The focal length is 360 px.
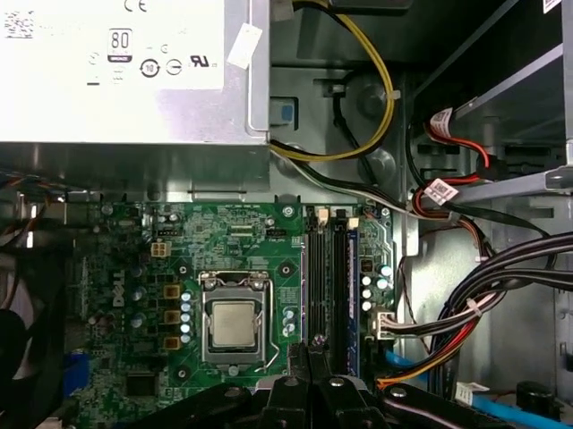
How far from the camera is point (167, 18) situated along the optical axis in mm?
122

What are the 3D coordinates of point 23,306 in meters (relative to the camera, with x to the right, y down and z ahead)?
(-0.137, 0.046, 0.184)

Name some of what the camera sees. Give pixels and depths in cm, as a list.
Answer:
- processor (234, 324): 25.3 cm
- green motherboard (117, 269): 25.7 cm

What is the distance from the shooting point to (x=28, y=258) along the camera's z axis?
18.4 cm

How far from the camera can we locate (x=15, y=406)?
17.2cm

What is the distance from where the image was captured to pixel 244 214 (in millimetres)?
263

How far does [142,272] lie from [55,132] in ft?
0.511

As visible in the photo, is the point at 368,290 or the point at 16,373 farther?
the point at 368,290

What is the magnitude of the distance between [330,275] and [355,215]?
0.159 ft

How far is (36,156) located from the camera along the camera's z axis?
0.471ft

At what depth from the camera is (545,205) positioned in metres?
0.232

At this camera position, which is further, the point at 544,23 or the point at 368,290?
the point at 368,290

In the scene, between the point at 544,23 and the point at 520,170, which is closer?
the point at 544,23

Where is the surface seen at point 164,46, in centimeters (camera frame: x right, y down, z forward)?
(-4.2, -6.0, 12.1)

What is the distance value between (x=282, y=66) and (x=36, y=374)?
0.851 ft

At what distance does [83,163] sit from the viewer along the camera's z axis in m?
0.157

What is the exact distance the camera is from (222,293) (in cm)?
25.4

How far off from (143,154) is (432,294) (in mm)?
241
